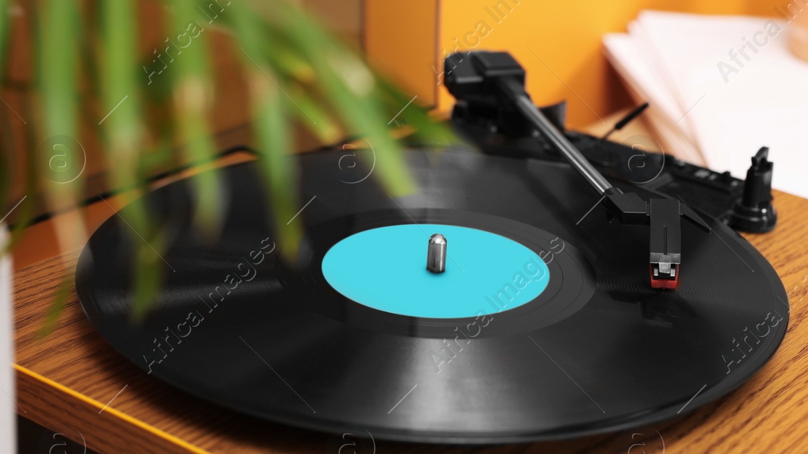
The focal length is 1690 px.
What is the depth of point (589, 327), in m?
0.684
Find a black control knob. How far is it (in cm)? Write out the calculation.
Position in the image: (756, 198)
Edges: (750, 232), (765, 146)
Size in pixels = √((765 − 750)² + (232 − 146)²) = 87 px
Real size ≈ 4.4 cm
Depth = focal length × real size ÷ size in pixels = 1690 × 4.4 ÷ 87 = 85.5 cm
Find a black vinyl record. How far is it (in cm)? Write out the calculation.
Position in the image: (435, 363)
Edges: (77, 288), (783, 328)
Size in pixels = √((783 − 77)² + (328 − 288)²) = 707 px
Real size ≈ 28.3 cm
Depth = focal length × real size ÷ size in pixels = 1690 × 28.3 ÷ 707 = 67.6 cm
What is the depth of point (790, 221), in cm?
87.4
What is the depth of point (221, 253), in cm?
71.7
